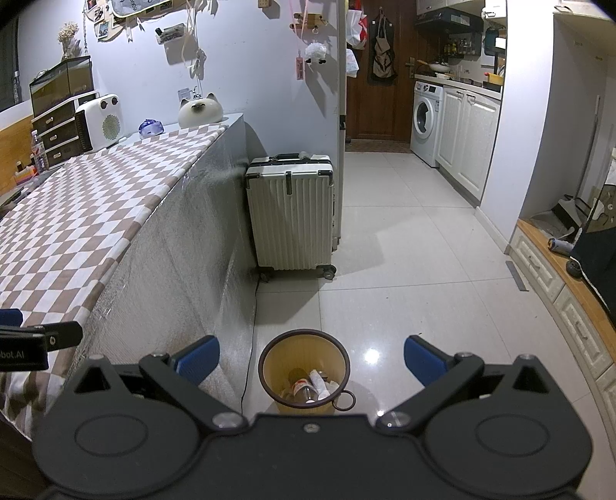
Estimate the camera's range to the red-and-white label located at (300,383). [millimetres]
About 798 millimetres
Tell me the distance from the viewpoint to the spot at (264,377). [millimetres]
About 715 millimetres
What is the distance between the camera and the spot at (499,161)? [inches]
About 56.5 inches
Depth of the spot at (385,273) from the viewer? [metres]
About 1.383 metres
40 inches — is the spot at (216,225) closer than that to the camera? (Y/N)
Y
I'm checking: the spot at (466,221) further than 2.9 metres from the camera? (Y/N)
N
